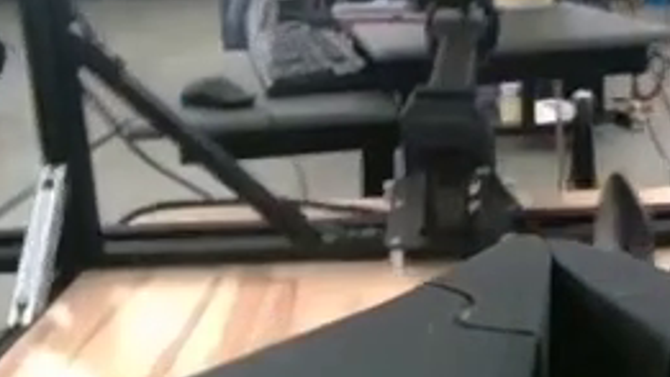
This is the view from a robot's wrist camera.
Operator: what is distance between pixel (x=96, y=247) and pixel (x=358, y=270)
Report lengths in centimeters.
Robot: 25.8 centimeters
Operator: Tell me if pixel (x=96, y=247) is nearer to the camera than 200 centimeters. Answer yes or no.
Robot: yes
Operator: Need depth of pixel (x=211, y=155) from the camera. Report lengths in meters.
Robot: 0.818 meters
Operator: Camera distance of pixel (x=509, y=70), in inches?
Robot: 45.2 inches
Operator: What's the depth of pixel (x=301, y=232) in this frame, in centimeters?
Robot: 83.3 centimeters
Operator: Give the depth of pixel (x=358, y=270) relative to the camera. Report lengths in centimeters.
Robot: 80.7 centimeters
